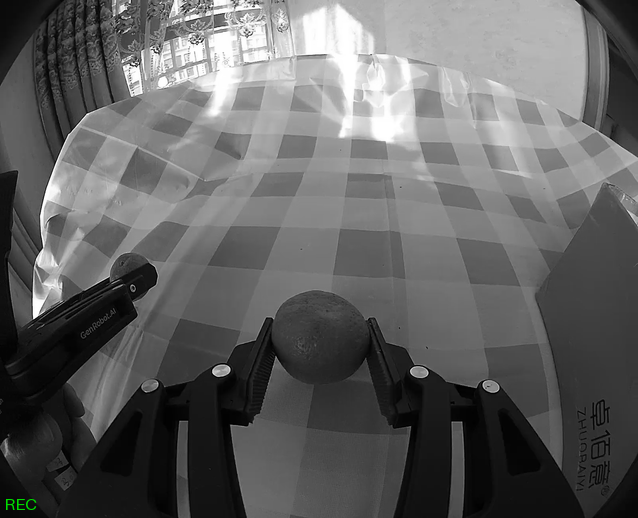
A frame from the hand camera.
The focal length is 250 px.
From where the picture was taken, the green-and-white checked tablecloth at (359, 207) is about 25 cm away.
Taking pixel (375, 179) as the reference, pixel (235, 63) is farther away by 61 cm.
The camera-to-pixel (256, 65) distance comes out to 35 cm.
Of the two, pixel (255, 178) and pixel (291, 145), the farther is pixel (291, 145).
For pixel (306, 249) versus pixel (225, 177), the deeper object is pixel (225, 177).
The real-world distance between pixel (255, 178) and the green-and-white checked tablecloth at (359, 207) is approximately 16 cm.
